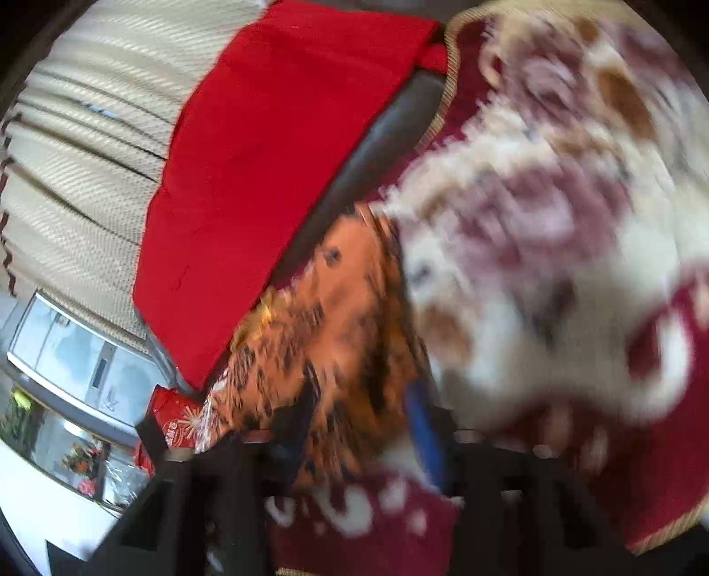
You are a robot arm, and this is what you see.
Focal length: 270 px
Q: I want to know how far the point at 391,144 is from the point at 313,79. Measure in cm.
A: Roughly 17.3 cm.
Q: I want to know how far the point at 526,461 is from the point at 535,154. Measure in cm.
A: Roughly 19.4 cm.
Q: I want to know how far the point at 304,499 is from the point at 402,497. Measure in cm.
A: Roughly 10.7 cm.
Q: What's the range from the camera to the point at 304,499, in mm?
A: That's 186 mm.
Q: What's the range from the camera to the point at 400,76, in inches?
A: Close to 11.1 in.
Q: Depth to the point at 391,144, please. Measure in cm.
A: Somewhere near 34.0 cm.
